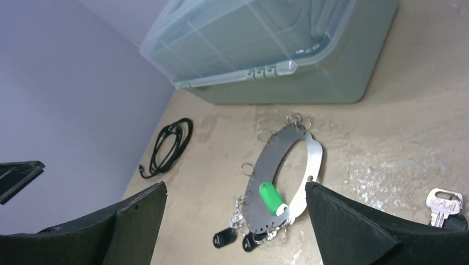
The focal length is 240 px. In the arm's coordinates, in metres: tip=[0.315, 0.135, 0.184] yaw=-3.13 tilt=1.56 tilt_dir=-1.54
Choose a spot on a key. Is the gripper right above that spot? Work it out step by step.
Key: pixel (445, 207)
Spot straight below the gripper: (355, 243)
Gap right in the picture ≈ 0.083 m
Gap up in the picture ≈ 0.011 m
Picture right, in the arm's axes = (cos(yaw), sin(yaw)) = (cos(-3.13), sin(-3.13)) = (-1.000, -0.012)
Picture up, in the arm's axes = (-sin(yaw), cos(yaw)) = (0.012, -1.000)
Move = gap right × picture right + gap up × picture up = 0.083 × (-1.000, -0.012) + 0.011 × (0.012, -1.000) = (-0.083, -0.012) m
Goal = tip + move = (0.315, 0.135) + (-0.083, -0.012) = (0.232, 0.123) m
Distance to move = √((-0.083)² + (-0.012)²) = 0.084 m
Lined up (within 0.02 m)? 0.084 ≥ 0.02, so no
